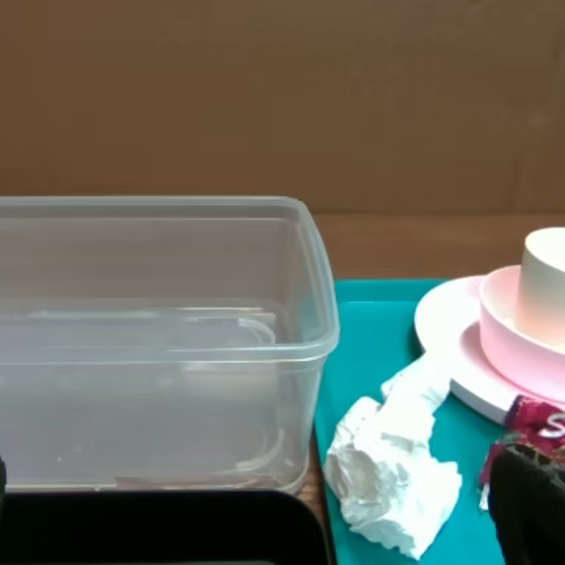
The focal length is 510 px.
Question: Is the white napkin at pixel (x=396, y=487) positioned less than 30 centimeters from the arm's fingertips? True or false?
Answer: true

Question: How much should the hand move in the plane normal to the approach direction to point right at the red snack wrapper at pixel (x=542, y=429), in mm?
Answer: Go 147 millimeters to the right and 104 millimeters down.

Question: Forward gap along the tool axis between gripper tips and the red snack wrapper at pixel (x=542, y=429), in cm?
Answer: About 12.5 centimeters, forward only.

